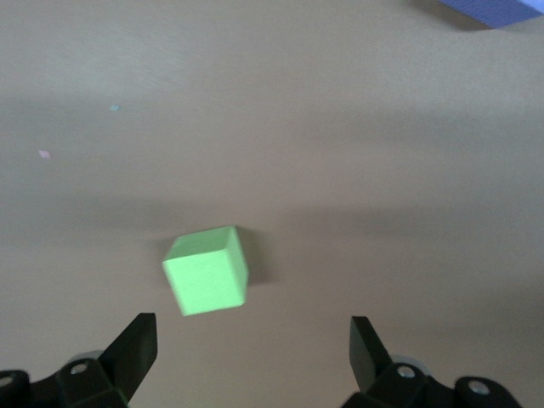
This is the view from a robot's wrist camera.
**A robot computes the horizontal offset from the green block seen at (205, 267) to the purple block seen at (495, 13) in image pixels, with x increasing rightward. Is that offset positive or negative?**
Positive

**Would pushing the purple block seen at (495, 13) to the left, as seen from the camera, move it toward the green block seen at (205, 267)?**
Yes

